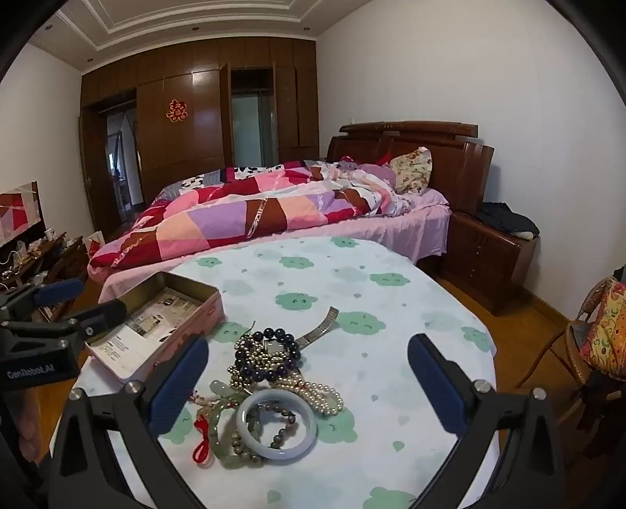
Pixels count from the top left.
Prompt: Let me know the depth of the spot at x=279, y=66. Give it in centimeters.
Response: The spot at x=279, y=66 sits about 249.9 cm away.

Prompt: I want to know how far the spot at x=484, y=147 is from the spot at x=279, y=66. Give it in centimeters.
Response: About 293.9 cm apart.

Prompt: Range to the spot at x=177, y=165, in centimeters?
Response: Close to 270.5 cm.

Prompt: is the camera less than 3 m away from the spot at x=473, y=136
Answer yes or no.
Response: Yes.

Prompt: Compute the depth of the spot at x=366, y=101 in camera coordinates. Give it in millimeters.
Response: Close to 2153 mm.

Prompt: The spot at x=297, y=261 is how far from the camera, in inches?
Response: The spot at x=297, y=261 sits about 18.9 in away.

